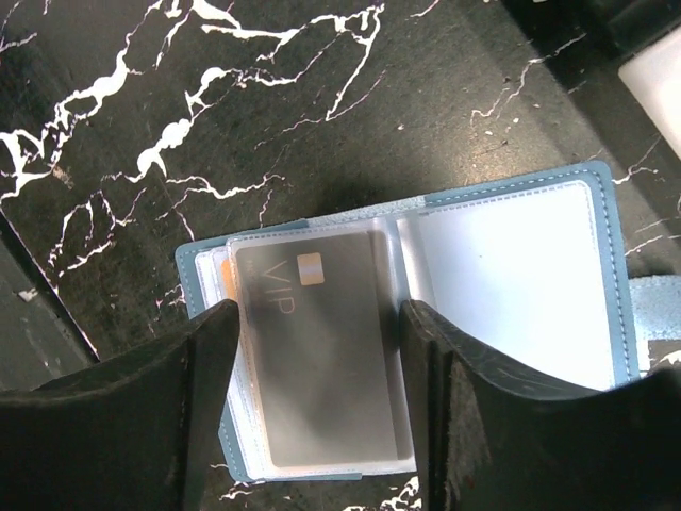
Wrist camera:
Question: Should someone behind the camera, looking the same way, grab the card holder located at column 516, row 258 with their left or right hand if they want to reach across their body?
Answer: left

Question: A puck slides from the card holder located at column 516, row 258 horizontally toward the left border of the image. Will it go over the image's central vertical line?
Answer: yes

